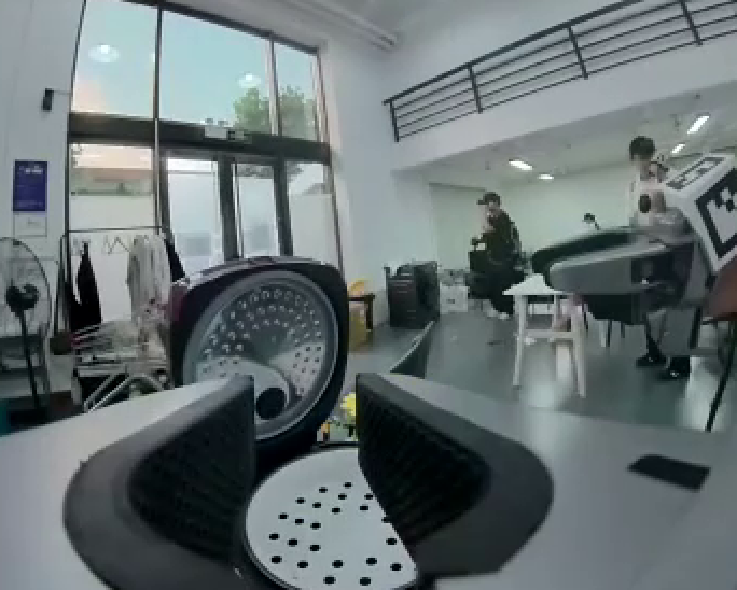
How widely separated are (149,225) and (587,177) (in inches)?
281.30

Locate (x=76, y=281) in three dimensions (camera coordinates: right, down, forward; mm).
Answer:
(-2284, 5, 1977)

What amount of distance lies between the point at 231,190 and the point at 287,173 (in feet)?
2.92

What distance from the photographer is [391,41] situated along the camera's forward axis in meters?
4.56

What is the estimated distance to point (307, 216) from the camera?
4.32 metres

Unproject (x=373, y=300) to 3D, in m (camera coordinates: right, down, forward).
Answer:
(0.075, 0.077, 4.545)

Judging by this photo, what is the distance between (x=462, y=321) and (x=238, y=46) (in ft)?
16.05

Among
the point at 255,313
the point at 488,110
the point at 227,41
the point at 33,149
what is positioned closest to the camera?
the point at 255,313

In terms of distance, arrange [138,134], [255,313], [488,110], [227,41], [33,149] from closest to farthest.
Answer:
1. [255,313]
2. [33,149]
3. [138,134]
4. [227,41]
5. [488,110]

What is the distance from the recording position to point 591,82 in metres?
3.20

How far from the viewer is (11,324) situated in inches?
65.54

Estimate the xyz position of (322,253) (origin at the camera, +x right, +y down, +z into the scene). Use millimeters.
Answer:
(-649, -586, 4566)

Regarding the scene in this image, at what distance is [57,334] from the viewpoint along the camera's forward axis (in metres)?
1.99

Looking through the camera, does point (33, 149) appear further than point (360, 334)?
No

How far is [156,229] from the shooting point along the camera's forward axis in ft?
9.06

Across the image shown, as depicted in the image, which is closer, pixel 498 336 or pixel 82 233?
pixel 82 233

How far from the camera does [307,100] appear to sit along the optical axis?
13.906ft

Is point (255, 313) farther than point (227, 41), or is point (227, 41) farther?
point (227, 41)

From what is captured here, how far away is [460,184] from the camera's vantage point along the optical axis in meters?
6.65

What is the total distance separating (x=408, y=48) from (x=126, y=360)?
588.2 centimetres

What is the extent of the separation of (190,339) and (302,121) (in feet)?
15.39

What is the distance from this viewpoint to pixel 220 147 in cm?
321.9

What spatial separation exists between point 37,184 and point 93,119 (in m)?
0.89
